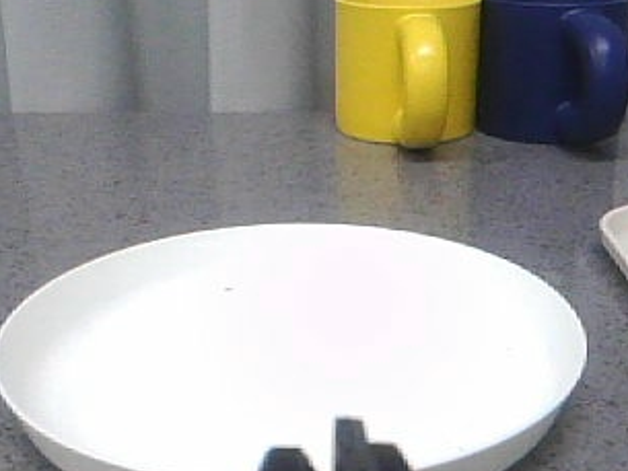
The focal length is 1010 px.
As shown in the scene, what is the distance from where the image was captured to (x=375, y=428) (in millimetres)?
302

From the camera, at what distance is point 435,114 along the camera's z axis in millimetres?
564

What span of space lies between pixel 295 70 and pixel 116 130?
13.0 cm

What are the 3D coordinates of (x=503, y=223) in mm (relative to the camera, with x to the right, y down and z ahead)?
(90, -6, 477)

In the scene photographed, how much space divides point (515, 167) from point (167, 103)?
0.886 feet

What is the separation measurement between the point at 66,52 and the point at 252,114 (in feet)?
0.431

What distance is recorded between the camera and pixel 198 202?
1.685ft

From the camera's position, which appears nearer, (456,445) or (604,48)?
(456,445)

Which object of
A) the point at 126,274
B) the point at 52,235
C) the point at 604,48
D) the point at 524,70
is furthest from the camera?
the point at 524,70

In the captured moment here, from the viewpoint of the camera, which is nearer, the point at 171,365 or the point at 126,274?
the point at 171,365

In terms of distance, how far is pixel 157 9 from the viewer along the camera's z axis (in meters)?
0.697

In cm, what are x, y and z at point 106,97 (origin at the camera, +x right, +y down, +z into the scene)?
(-14.4, -9.5, 70.6)

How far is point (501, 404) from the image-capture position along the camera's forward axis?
0.312 m

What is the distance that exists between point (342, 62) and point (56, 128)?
0.192 meters

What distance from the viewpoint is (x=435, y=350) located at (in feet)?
1.155

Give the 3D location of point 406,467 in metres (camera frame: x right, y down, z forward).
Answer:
(0.010, 0.026, 0.113)

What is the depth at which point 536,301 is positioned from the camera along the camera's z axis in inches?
13.91

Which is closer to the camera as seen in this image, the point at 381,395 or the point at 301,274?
the point at 381,395

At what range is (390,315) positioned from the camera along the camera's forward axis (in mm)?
380

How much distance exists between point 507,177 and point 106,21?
0.304 meters

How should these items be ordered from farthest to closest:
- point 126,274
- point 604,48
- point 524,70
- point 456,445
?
1. point 524,70
2. point 604,48
3. point 126,274
4. point 456,445

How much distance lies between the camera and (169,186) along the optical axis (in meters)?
0.540

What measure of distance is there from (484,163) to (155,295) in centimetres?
25.0
